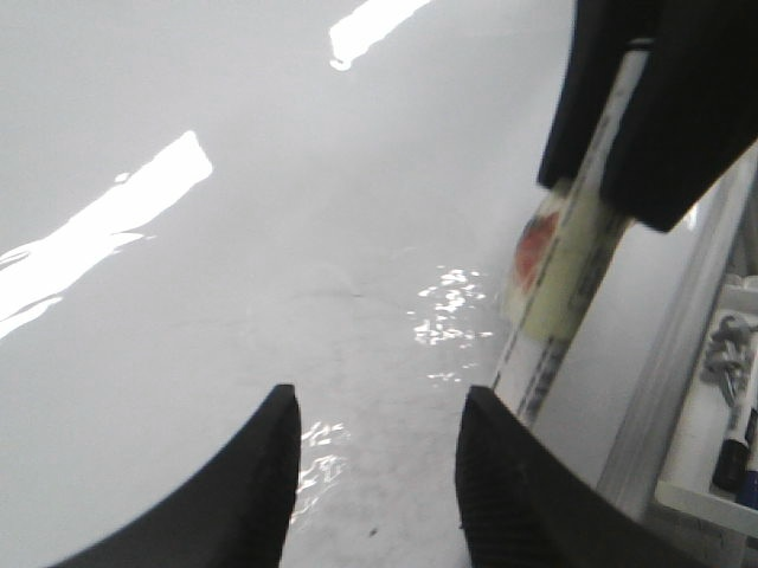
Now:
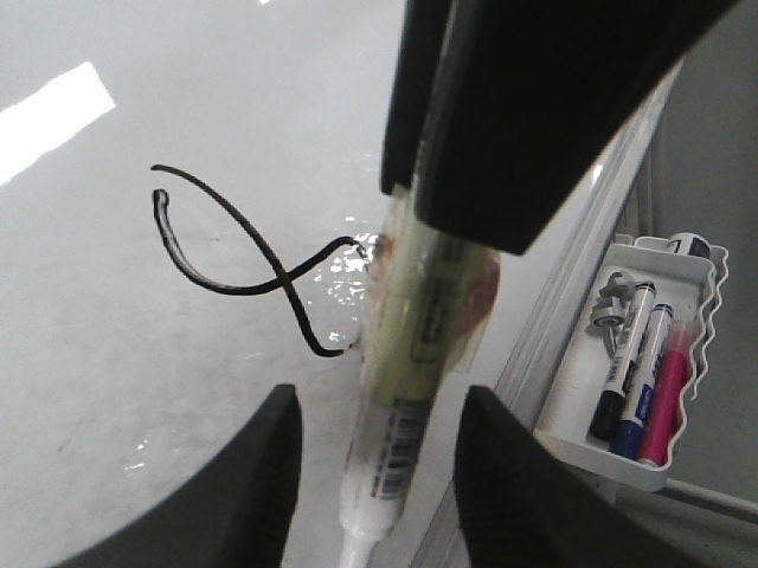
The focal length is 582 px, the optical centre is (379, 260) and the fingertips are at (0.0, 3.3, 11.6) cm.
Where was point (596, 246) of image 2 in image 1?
[707, 292]
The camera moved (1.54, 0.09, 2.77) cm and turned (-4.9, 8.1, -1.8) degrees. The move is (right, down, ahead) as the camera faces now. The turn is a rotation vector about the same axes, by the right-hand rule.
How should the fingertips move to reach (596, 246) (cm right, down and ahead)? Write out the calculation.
Same point in image 1: (707, 292)
Lens distortion: small, but the point shifts too little to triangulate reliably
Estimated depth ~ 30.2 cm
Right of the camera = (x - centre x) * depth / focal length = (596 - 379) * 30.2 / 582 = 11.3 cm
Down from the camera = (y - centre y) * depth / focal length = (246 - 260) * 30.2 / 582 = -0.7 cm
Offset = (right, down, depth) - fingertips = (11.3, -0.7, 30.2) - (0.0, 3.3, 11.6) = (11.3, -4.0, 18.6) cm
Between the fingers? no
